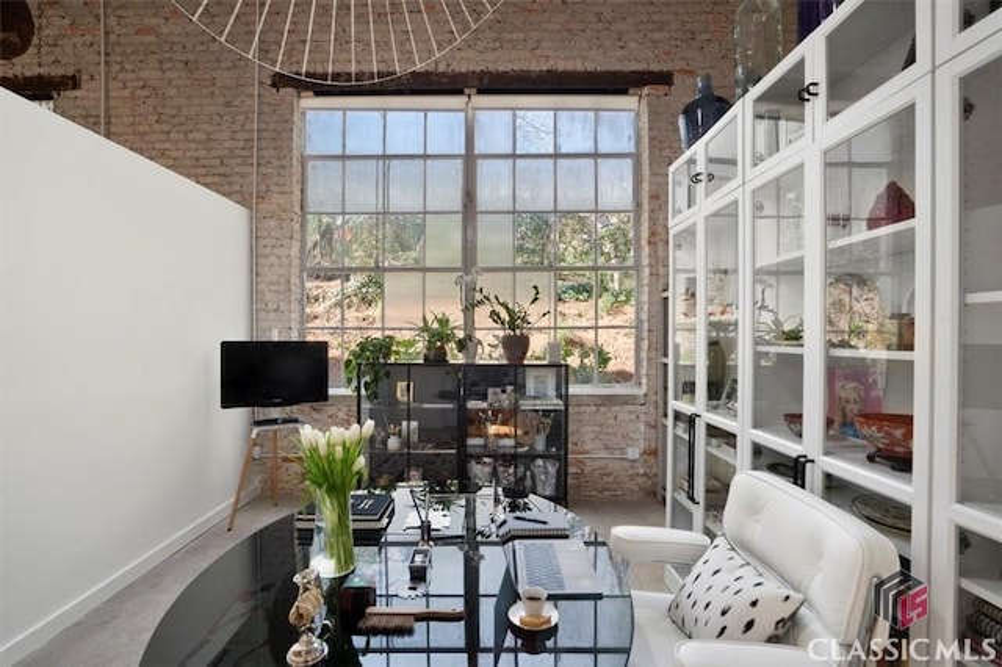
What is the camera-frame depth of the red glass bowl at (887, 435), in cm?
158.0
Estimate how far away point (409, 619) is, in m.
1.387
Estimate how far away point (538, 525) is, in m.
2.021
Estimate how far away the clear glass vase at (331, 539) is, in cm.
161.5
